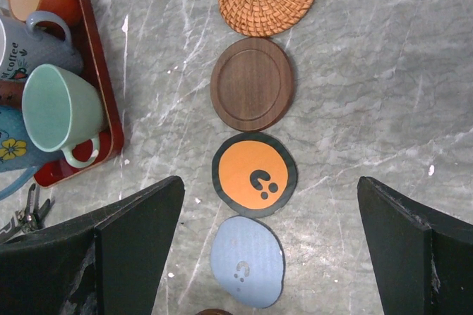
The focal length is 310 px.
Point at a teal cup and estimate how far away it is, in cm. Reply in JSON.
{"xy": [60, 107], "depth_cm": 34.0}
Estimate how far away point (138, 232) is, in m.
0.106
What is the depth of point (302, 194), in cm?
27.9
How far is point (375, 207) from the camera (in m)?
0.121
